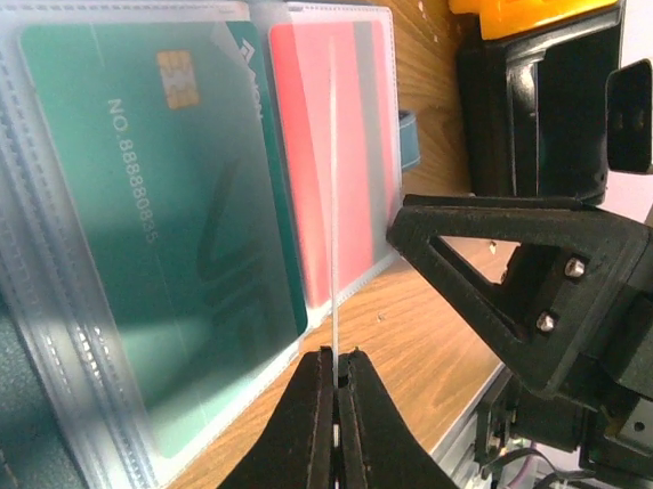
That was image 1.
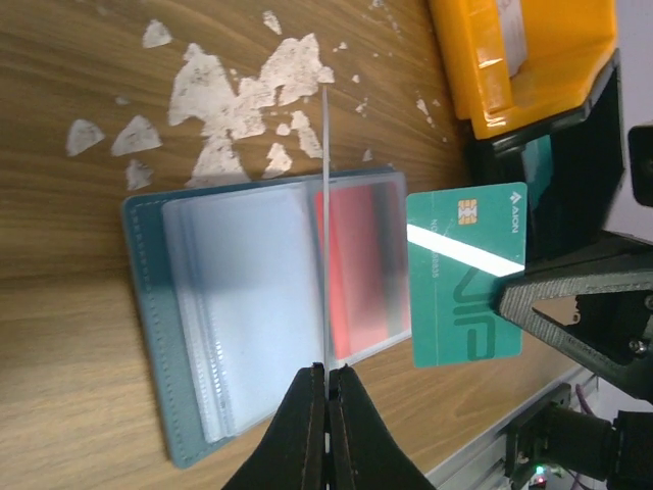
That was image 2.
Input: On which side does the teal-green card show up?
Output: right
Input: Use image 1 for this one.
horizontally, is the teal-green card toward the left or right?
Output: left
